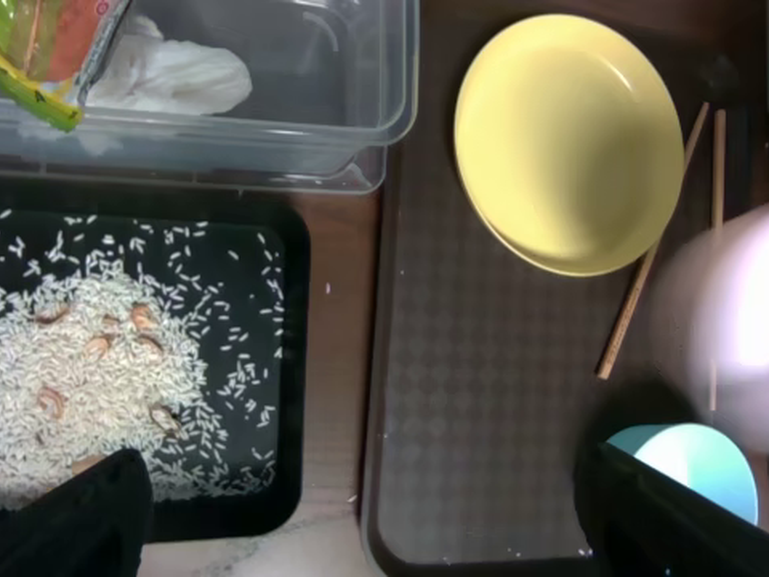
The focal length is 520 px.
My fingers vs the light blue bowl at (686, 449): how far apart, left to right?
A) left by 9.5 inches
B) right by 9.5 inches
B
How far does the arm still need to advance before the fingertips are even with the light blue bowl?
A) 18.0 inches
B) 8.6 inches
B
